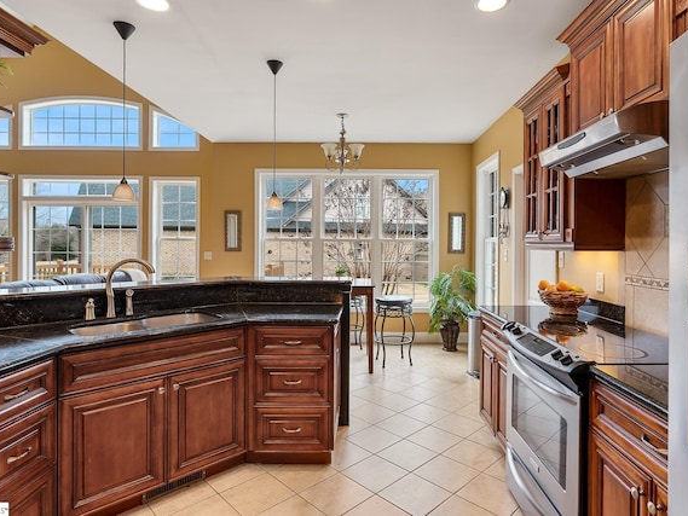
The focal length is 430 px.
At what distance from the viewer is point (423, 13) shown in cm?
247

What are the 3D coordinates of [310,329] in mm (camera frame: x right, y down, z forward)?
(-198, 421, 2517)

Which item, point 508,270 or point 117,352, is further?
point 508,270

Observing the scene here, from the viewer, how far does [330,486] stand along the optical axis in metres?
2.38

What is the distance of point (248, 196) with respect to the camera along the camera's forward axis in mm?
5893

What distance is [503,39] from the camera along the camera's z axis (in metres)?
2.76

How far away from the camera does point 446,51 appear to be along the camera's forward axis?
2.96 m

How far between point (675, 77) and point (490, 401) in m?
2.27

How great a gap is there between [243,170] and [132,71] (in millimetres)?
2469

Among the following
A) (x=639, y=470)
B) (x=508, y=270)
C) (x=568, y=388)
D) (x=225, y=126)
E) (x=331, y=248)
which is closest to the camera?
(x=639, y=470)

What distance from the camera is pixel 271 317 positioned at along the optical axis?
2.58m

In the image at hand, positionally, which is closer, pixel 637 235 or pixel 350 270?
pixel 637 235

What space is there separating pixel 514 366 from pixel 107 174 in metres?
6.07

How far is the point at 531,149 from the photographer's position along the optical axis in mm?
3018

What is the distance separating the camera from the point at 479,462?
2.62 meters

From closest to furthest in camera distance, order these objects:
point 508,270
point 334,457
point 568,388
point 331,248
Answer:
point 568,388, point 334,457, point 508,270, point 331,248

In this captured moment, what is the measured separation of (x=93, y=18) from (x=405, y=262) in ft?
14.4

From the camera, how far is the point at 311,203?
19.7 ft

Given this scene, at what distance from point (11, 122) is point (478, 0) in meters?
6.81

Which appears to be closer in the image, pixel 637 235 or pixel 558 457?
pixel 558 457

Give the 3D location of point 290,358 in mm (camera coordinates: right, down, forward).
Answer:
(-313, 593, 2524)

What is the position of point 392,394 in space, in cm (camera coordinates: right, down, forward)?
(44, 123, 381)

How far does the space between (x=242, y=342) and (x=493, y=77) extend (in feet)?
9.29
